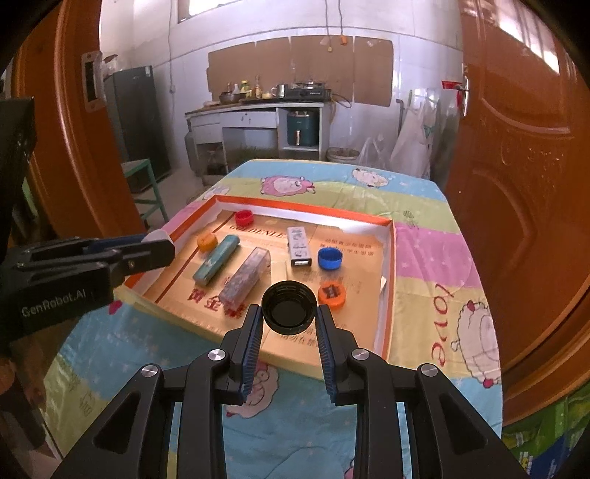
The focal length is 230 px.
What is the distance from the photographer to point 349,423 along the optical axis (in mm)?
144

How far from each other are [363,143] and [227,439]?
2.120 m

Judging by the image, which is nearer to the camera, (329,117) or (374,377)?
(374,377)

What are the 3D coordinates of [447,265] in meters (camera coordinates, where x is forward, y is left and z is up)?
(0.276, -0.228, -0.019)

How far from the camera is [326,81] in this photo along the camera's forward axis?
156.7cm

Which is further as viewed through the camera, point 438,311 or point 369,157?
point 369,157

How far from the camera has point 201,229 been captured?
0.356 metres

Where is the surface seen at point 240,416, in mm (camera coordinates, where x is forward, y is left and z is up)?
(153, 43, -140)

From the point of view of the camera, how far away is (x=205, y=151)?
6.219ft

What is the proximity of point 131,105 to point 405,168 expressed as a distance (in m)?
2.678

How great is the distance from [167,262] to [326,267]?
0.179m

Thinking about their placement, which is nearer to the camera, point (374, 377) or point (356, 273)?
point (374, 377)

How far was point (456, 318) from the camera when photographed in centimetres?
21.0

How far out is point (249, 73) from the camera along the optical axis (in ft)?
5.472

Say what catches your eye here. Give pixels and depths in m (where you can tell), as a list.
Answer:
- clear speckled case (245,279)
- black bottle cap (289,307): 0.126 m

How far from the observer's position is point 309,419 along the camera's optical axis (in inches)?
5.94

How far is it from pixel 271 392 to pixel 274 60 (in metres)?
2.334

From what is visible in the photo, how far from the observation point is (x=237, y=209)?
0.386 metres
